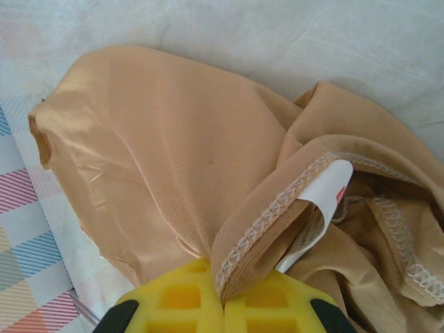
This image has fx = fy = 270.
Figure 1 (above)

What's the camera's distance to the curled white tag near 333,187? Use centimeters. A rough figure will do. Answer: 8
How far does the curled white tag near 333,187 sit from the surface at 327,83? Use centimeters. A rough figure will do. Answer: 7
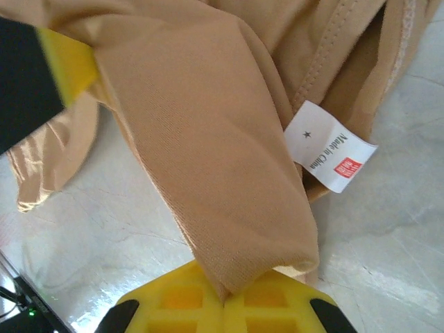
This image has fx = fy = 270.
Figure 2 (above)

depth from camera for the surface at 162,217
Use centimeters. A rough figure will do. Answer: 20
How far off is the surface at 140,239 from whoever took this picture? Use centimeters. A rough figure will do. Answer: 23
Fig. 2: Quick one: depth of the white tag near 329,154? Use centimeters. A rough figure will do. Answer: 10
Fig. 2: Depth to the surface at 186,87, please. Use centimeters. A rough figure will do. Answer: 10
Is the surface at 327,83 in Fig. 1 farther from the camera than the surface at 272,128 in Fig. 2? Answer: yes
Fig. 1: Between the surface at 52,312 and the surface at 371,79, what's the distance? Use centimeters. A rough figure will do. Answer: 89
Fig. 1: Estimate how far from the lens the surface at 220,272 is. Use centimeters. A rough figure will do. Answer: 7
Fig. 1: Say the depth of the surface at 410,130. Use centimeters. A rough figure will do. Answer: 12
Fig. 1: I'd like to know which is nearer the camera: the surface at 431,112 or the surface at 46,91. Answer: surface at 431,112
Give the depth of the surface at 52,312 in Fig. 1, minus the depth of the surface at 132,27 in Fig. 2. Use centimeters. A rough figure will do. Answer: 60
